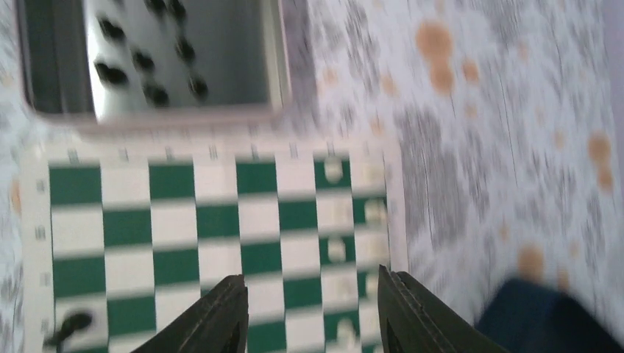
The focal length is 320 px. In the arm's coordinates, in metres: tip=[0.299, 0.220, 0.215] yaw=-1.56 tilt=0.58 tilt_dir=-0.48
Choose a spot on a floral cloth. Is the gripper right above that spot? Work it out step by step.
Floral cloth: at (473, 76)
Going straight down, the gripper lands at: (256, 229)
Gap right in the image ≈ 0.242 m
Gap up in the image ≈ 0.166 m
Image right, in the arm's axes = (cos(yaw), sin(yaw)) = (cos(-1.56), sin(-1.56)) = (0.011, -1.000)
Image up, in the arm's axes = (-sin(yaw), cos(yaw)) = (1.000, 0.011)
Move = gap right · image right + gap up · image up = 0.242 · (0.011, -1.000) + 0.166 · (1.000, 0.011) = (0.169, -0.240) m
Target = tip + move = (0.299, 0.220) + (0.169, -0.240) = (0.468, -0.020) m
Length of the move = √(0.169² + (-0.240)²) = 0.294 m
Lined up (within 0.02 m)? 0.294 ≥ 0.02, so no
